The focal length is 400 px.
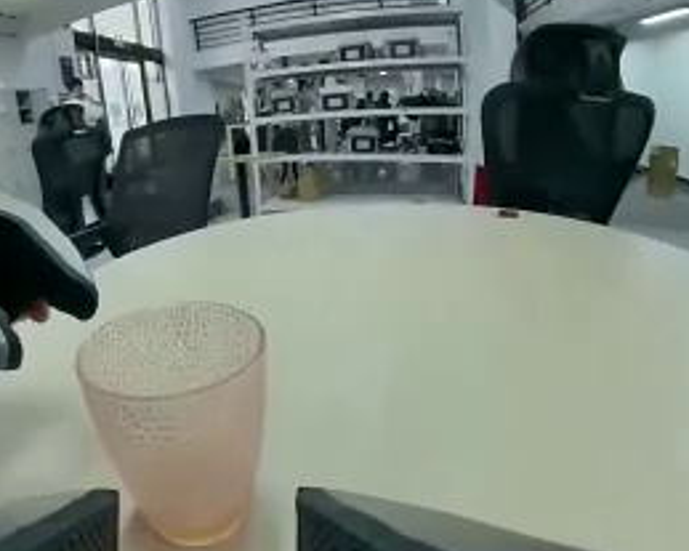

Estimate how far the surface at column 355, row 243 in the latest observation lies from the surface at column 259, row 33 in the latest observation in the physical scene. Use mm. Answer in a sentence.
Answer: A straight line from the surface at column 259, row 33 in the latest observation to the surface at column 355, row 243 in the latest observation would be 3660 mm long.
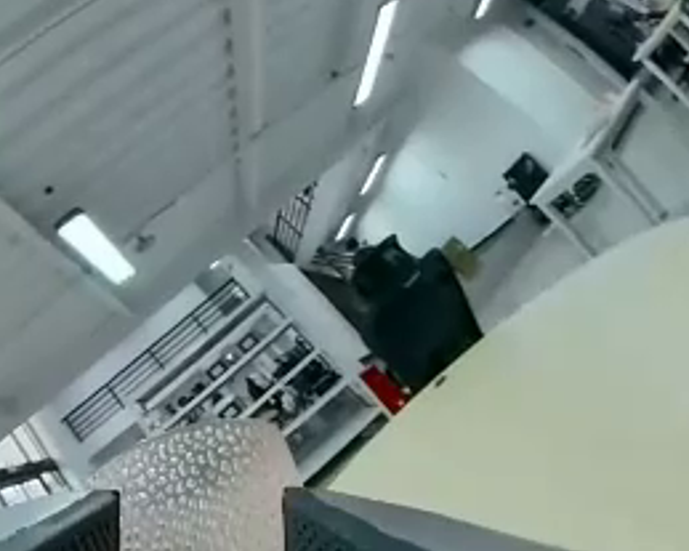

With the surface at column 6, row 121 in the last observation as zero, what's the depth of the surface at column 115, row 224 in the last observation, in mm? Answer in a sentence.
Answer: Taking the surface at column 6, row 121 in the last observation as the reference, the surface at column 115, row 224 in the last observation is farther away by 1459 mm.
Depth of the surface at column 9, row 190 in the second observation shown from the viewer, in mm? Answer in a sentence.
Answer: The range from the camera to the surface at column 9, row 190 in the second observation shown is 1851 mm.
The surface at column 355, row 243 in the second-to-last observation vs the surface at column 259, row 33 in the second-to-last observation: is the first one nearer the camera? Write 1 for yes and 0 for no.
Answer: 1
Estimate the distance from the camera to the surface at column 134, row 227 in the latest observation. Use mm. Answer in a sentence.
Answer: The surface at column 134, row 227 in the latest observation is at a depth of 3213 mm.
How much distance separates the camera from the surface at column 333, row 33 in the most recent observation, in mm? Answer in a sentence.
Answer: The distance from the camera to the surface at column 333, row 33 in the most recent observation is 3608 mm.
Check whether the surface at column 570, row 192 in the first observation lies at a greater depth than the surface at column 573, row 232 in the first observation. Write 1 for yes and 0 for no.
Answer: 1
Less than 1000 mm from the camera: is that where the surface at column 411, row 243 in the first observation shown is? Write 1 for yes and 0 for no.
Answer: 1
